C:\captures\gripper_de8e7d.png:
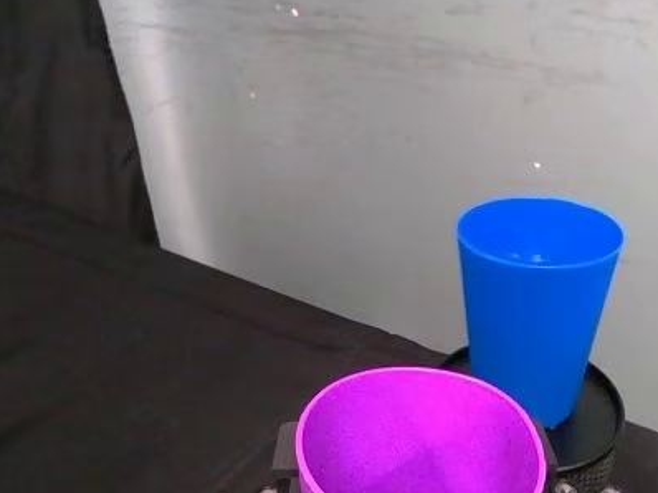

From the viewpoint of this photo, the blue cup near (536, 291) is 22.7 cm away.
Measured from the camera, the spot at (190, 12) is 90.1 cm away.
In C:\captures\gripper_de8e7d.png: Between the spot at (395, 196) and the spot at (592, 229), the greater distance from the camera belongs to the spot at (395, 196).
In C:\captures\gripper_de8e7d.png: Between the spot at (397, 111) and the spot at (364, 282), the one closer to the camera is the spot at (397, 111).
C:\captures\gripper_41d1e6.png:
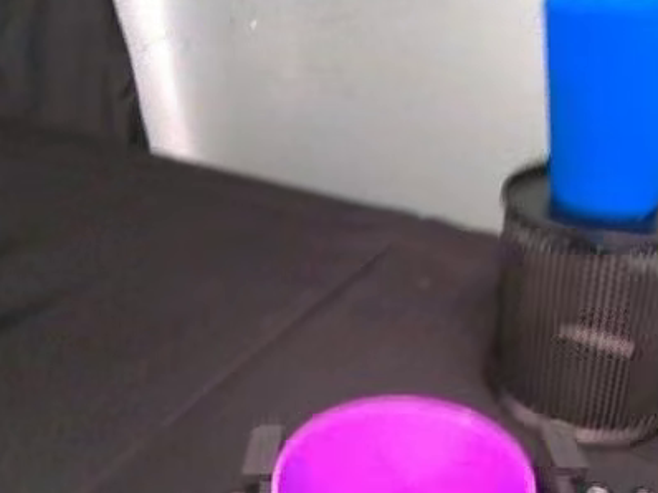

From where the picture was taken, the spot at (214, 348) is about 35.0 cm away.
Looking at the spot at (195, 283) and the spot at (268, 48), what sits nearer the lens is the spot at (195, 283).
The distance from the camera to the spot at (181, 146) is 105.8 cm.
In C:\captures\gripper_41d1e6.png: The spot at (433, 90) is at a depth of 75.4 cm.
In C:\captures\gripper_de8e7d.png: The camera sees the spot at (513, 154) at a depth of 69.4 cm.
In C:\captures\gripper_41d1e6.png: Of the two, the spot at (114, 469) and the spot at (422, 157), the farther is the spot at (422, 157).
